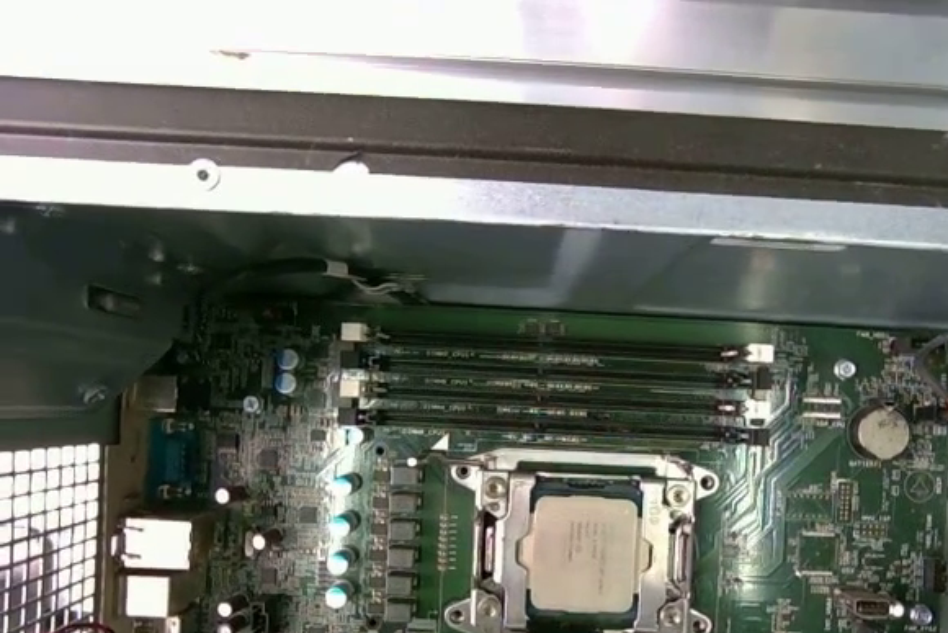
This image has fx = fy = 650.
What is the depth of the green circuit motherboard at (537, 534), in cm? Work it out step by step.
Physical size ~ 28.4 cm
Opposite edges: (214, 544), (943, 522)
Apparent size = sqrt((943 - 214)**2 + (544 - 522)**2) = 729 px
Depth = focal length * physical size / apparent size = 650 * 28.4 / 729 = 25.3 cm
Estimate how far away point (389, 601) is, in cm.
24.2
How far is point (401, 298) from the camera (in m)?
0.234
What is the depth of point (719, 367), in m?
0.246
